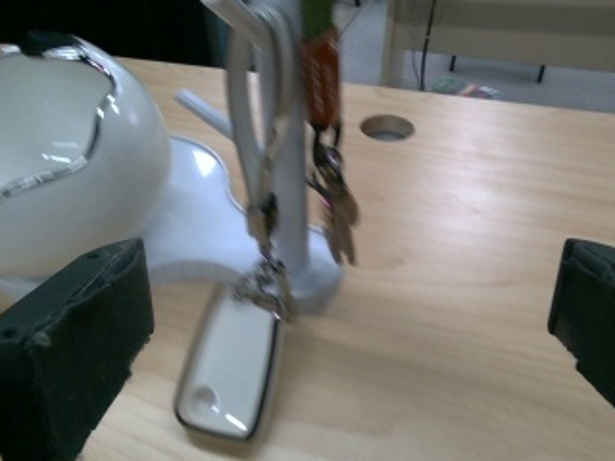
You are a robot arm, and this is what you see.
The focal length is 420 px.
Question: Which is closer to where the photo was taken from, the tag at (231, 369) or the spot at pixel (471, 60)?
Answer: tag at (231, 369)

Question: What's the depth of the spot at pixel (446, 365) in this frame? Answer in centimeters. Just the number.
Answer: 20.6

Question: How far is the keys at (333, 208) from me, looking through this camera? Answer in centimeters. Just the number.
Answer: 20.4

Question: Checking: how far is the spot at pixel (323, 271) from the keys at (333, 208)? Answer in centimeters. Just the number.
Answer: 4.6

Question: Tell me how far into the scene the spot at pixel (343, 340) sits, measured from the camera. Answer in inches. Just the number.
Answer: 8.6

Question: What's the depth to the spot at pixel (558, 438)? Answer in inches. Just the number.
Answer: 7.0

